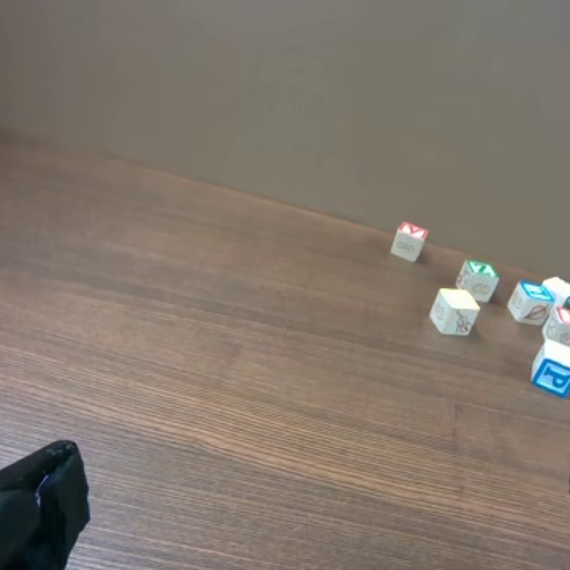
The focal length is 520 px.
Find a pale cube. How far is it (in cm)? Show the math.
Position in the image: (455, 307)
Edge pixels: (446, 333), (463, 290)
Apparent size = sqrt((463 - 446)^2 + (333 - 290)^2) = 46 px
Physical size: about 4.2 cm
Depth = focal length * physical size / apparent size = 520 * 4.2 / 46 = 47.5 cm
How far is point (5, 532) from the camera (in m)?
0.073
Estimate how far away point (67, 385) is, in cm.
31.1
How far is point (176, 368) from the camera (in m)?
0.346
